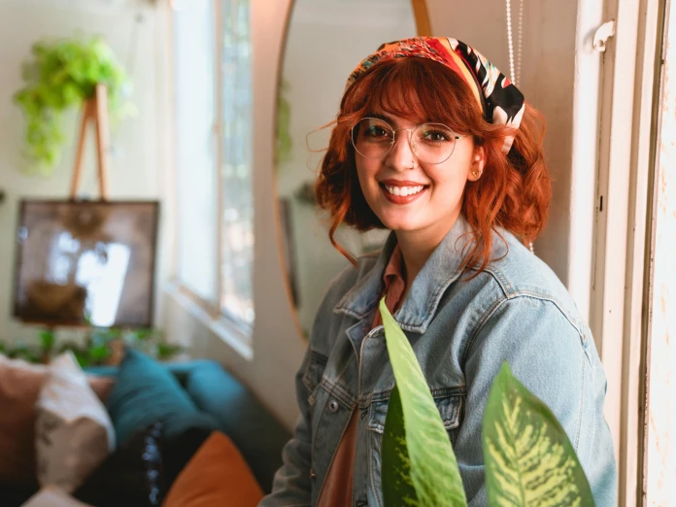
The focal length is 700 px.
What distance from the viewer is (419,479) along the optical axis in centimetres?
36

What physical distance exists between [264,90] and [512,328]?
1.67 meters

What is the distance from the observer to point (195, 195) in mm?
4153

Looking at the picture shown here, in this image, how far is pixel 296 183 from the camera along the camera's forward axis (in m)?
2.01

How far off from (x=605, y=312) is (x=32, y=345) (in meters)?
3.97

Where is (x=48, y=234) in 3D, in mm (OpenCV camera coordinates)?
(-1609, -105, 3837)

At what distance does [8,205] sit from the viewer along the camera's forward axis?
4.35 m

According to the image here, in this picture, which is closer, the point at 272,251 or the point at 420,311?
the point at 420,311

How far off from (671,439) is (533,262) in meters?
0.36

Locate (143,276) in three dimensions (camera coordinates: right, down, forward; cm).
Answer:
(-107, 13, 381)

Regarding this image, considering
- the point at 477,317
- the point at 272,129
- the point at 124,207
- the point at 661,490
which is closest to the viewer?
the point at 477,317

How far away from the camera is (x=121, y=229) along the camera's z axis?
12.5 ft

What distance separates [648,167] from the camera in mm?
1016

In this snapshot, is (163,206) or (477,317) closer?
(477,317)

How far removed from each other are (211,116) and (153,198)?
1105 mm

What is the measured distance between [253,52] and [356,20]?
37.3 inches

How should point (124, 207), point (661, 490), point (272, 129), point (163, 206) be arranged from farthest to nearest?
1. point (163, 206)
2. point (124, 207)
3. point (272, 129)
4. point (661, 490)

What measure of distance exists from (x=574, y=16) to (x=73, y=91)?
3480 millimetres

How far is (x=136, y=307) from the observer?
3.76m

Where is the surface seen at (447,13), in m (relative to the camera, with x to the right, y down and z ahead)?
(0.20, -0.44, 1.27)

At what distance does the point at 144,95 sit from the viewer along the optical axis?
4.59 meters

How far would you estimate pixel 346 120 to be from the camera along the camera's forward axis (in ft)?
3.26

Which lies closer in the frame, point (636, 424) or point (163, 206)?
point (636, 424)
